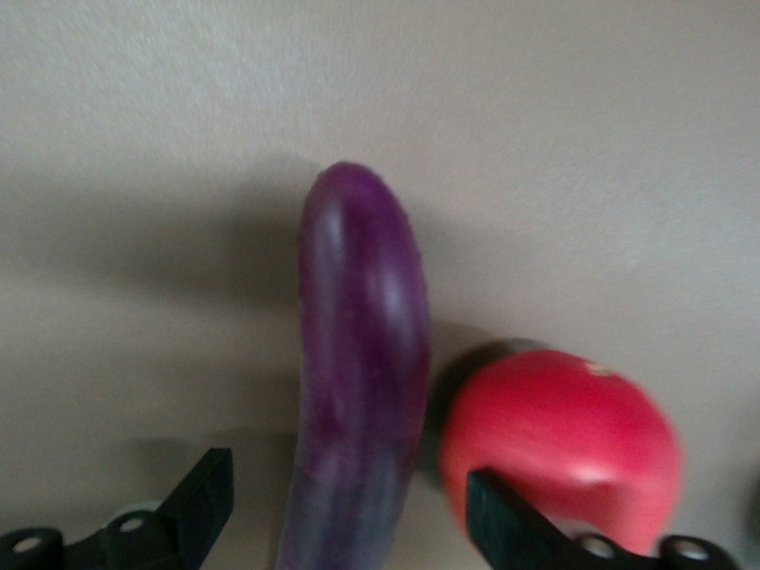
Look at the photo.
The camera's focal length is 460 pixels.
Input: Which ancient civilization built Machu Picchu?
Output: Machu Picchu was built by the Inca.
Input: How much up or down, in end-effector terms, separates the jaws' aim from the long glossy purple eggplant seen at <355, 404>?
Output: Up 34 millimeters
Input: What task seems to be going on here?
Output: Picking up produce with a gripper
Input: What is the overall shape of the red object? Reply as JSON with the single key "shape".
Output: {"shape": "round"}
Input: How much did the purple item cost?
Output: Can't tell from the photo
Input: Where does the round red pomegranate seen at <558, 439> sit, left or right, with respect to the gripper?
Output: Right
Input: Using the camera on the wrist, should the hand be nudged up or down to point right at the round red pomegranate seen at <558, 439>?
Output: Up
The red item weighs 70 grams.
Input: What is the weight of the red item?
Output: The red item weighs 70 grams.
